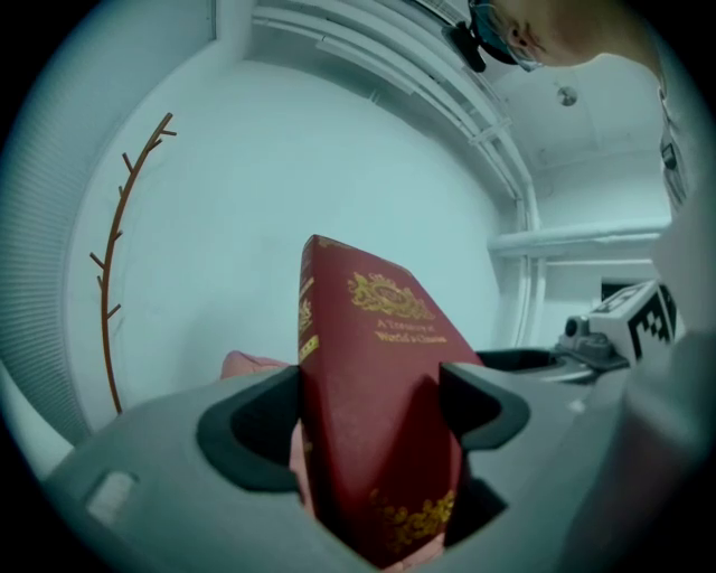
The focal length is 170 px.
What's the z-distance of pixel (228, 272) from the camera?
Around 24.9 inches.
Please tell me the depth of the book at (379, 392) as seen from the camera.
Somewhere near 3.3 inches.
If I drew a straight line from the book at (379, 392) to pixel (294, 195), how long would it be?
Approximately 35.6 inches.
